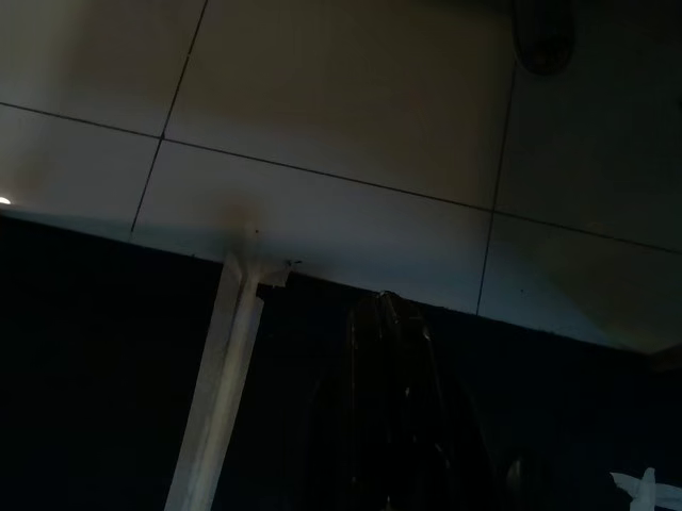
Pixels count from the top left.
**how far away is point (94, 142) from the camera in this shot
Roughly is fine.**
~646 mm

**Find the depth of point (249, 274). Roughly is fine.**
~607 mm

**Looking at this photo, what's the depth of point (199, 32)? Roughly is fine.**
~706 mm

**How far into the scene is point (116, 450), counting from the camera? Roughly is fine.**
~549 mm

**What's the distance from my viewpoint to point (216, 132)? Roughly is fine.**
~661 mm

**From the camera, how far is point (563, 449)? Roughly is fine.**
~583 mm

